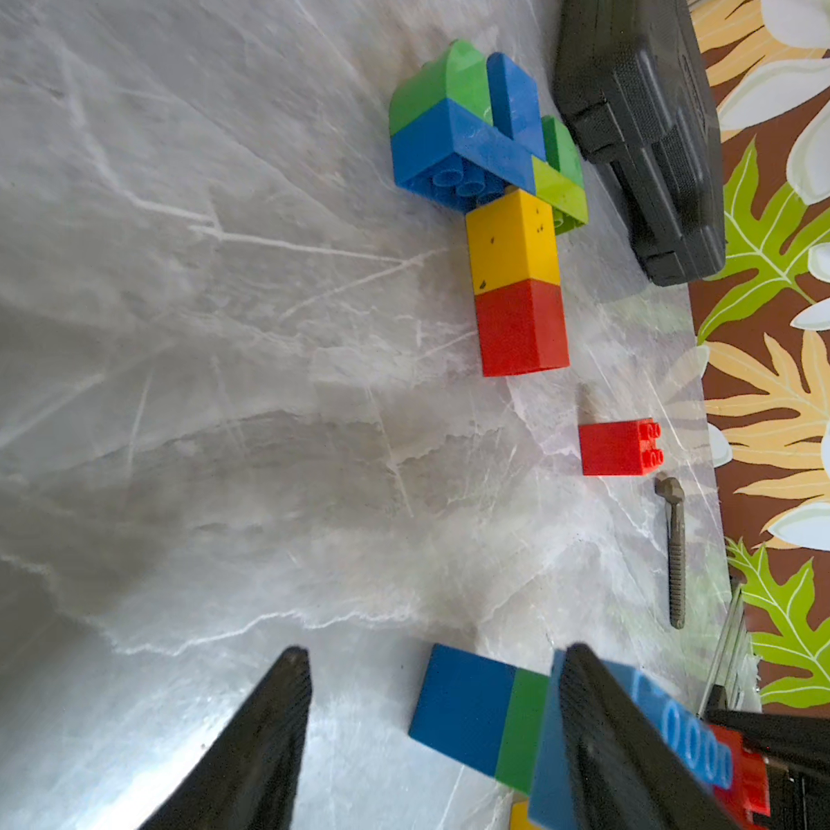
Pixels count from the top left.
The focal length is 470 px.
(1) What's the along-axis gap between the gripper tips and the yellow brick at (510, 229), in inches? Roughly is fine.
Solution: Moving straight along its axis, the tool tip reaches the level of the yellow brick at (510, 229) after 7 inches.
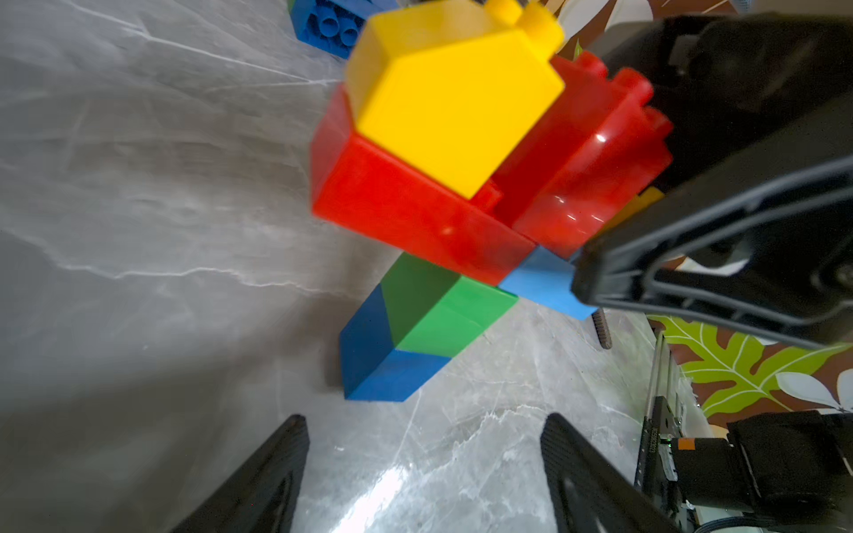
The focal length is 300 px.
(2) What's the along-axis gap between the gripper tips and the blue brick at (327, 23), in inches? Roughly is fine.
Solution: Moving straight along its axis, the tool tip reaches the level of the blue brick at (327, 23) after 7 inches.
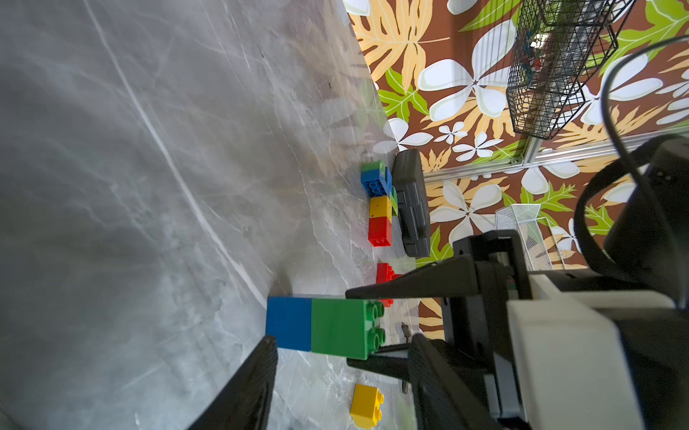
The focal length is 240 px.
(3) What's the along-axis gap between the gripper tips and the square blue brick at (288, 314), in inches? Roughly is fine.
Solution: Moving straight along its axis, the tool tip reaches the level of the square blue brick at (288, 314) after 2 inches.
